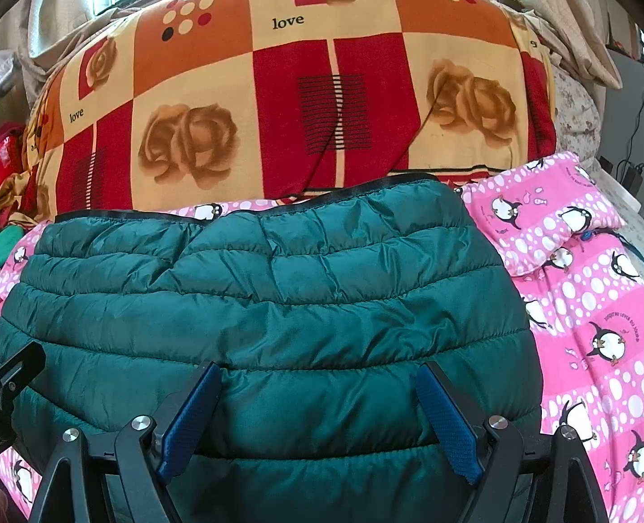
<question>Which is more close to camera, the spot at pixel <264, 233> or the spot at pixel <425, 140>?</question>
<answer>Going with the spot at pixel <264, 233>.</answer>
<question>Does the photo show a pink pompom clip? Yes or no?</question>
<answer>no</answer>
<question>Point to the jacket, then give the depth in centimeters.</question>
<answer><266, 304>, 14.7 cm</answer>
